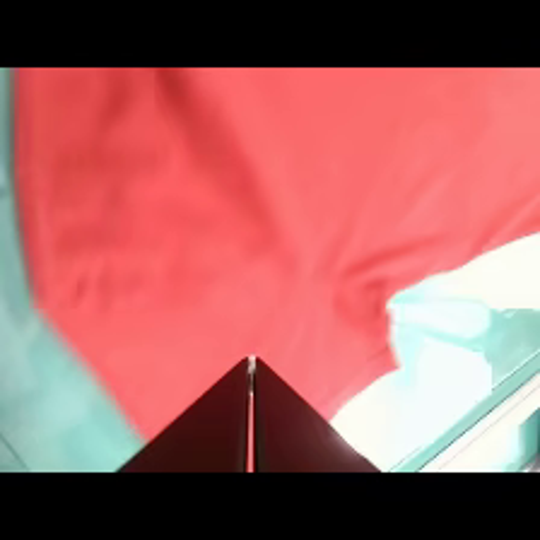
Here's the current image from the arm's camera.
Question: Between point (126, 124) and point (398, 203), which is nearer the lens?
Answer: point (126, 124)

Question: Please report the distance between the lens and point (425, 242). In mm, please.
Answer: 362 mm

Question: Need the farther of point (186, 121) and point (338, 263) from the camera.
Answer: point (338, 263)

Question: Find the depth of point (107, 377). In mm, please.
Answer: 262 mm

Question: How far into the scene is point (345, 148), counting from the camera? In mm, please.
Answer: 300 mm

